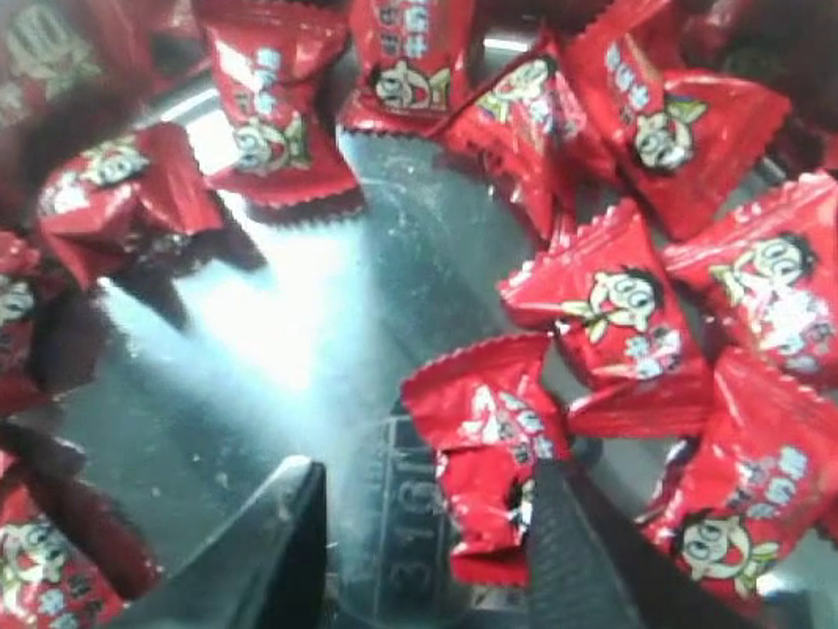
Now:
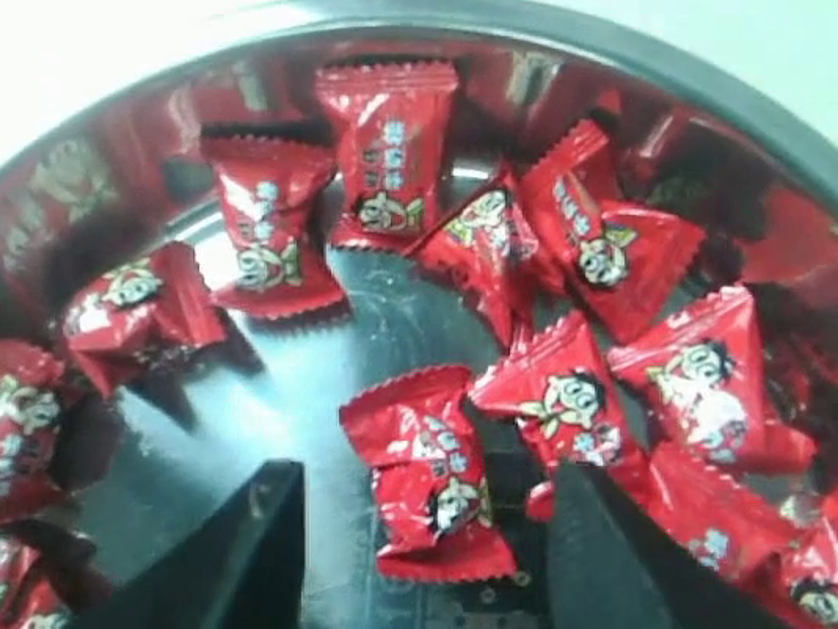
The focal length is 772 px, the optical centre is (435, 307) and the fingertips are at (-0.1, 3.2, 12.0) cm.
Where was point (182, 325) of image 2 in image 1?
[172, 211]
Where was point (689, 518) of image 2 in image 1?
[761, 434]
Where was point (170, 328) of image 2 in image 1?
[158, 213]
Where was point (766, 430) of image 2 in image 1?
out of view
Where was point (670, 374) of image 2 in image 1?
[740, 271]
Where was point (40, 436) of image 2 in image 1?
[12, 330]
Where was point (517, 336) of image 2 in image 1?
[558, 227]
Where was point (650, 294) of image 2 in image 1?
[718, 179]
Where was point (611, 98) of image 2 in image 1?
out of view
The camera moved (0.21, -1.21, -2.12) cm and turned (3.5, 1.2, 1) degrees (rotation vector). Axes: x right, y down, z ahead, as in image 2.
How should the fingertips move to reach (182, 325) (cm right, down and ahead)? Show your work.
In image 1: (172, 211)
Lens distortion: small
With the camera's turn undone = (172, 211) rotated by (-3.5, -1.2, -1) degrees = (154, 263)
Shift in y = 263 − 325 = -62 px
Pixels from centre = 263 − 307 = -44 px
Depth = (focal length × move down − pixels from centre × move ahead) ÷ shift = (772 × (-1.21) − (-44) × (-2.12)) ÷ (-62) = (-934.12 − 93.28) ÷ (-62) = -1027.4 ÷ (-62) = 16.6 cm
Right of the camera = (x − centre x) × depth ÷ focal length = (182 − 435) × 16.6 ÷ 772 = -5.4 cm
Down from the camera = (y − centre y) × depth ÷ focal length = (325 − 307) × 16.6 ÷ 772 = 0.4 cm
Offset = (right, down, depth) − fingertips = (-5.4, 0.4, 16.6) − (-0.1, 3.2, 12.0) = (-5.3, -2.8, 4.6) cm
Between the fingers? no
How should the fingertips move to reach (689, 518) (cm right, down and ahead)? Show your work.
In image 1: (761, 434)
Lens distortion: small
With the camera's turn undone = (761, 434) rotated by (-3.5, -1.2, -1) degrees = (748, 476)
Shift in x = 748 − 689 = 59 px
Pixels from centre = 748 − 435 = 313 px
Depth = (focal length × move right − pixels from centre × move ahead) ÷ shift = (772 × 0.21 − 313 × (-2.12)) ÷ 59 = (162.12 − (-663.56)) ÷ 59 = 825.68 ÷ 59 = 14.0 cm
Right of the camera = (x − centre x) × depth ÷ focal length = (689 − 435) × 14.0 ÷ 772 = 4.6 cm
Down from the camera = (y − centre y) × depth ÷ focal length = (518 − 307) × 14.0 ÷ 772 = 3.8 cm
Offset = (right, down, depth) − fingertips = (4.6, 3.8, 14.0) − (-0.1, 3.2, 12.0) = (4.7, 0.6, 2.0) cm
Between the fingers? no
